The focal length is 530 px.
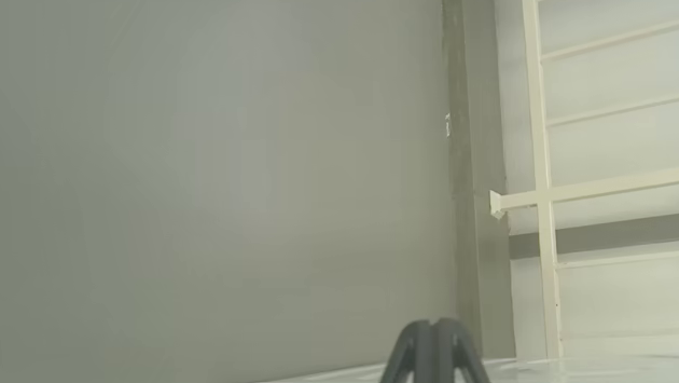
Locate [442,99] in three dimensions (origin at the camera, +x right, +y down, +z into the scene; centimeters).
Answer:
(25.7, -22.7, 131.8)

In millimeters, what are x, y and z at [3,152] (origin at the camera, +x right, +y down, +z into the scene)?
(-314, -34, 567)

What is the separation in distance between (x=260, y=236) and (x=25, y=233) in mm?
293

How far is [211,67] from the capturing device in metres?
0.783

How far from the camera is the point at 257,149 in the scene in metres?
0.818

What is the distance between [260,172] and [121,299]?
0.886ft

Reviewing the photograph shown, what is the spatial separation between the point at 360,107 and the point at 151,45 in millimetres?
412

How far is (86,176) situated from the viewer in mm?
623

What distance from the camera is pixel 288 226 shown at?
32.99 inches

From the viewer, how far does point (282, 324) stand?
78.7 centimetres

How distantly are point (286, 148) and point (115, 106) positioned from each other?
0.857ft

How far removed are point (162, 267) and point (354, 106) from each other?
1.602 ft

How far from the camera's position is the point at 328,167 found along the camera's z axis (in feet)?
3.059

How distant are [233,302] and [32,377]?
24.3cm

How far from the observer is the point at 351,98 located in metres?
1.015

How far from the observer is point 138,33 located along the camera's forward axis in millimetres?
707

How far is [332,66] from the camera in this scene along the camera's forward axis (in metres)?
0.992

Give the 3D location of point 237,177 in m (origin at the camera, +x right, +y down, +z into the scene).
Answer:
(-0.138, -0.016, 0.781)
